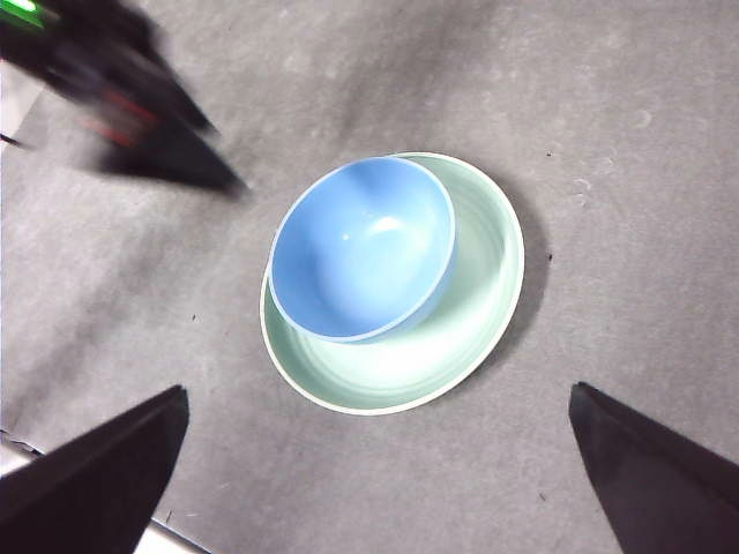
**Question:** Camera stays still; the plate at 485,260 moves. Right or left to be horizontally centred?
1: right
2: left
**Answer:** 2

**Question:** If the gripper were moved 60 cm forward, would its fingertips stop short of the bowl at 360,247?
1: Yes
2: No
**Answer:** 2

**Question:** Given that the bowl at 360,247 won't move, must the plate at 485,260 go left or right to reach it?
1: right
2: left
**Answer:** 2

